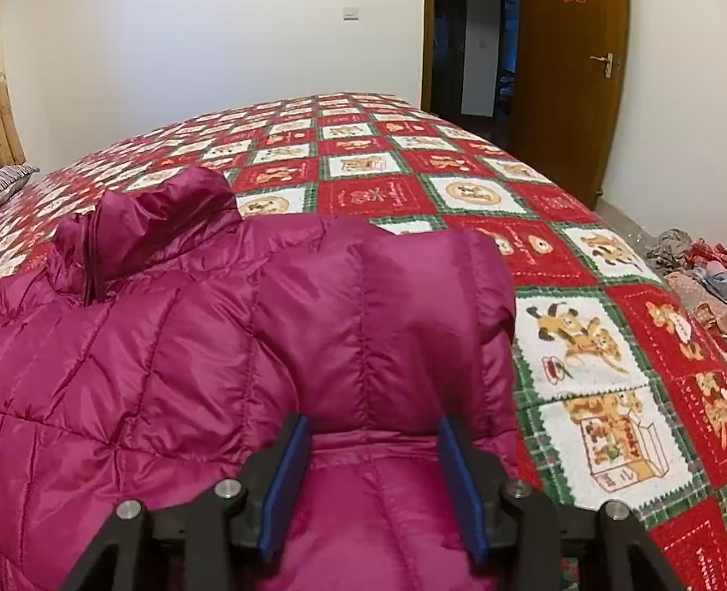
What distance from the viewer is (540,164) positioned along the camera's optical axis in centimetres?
207.4

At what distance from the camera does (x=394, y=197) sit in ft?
1.034

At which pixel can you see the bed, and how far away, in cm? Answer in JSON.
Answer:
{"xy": [608, 311], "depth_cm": 19.2}

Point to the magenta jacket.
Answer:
(155, 358)

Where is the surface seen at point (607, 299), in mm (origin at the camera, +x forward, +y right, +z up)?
(202, 171, 3)

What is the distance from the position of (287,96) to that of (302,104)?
112.8 cm

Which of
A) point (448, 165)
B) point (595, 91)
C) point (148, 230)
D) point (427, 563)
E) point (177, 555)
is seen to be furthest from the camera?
point (595, 91)

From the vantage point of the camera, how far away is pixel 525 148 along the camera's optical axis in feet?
7.181

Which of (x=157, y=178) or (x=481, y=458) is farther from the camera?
(x=157, y=178)

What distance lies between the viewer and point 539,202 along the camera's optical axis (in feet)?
1.062

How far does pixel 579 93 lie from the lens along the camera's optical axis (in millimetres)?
1505

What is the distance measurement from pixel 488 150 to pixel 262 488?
0.527m

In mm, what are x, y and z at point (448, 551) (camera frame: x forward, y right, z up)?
(84, 26, -79)

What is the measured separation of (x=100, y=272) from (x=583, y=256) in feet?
1.270

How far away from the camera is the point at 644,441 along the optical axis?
0.119 meters

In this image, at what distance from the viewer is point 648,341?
0.169m

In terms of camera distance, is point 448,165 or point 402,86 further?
point 402,86

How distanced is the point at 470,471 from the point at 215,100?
2.163 m

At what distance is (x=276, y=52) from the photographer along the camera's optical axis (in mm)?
1577
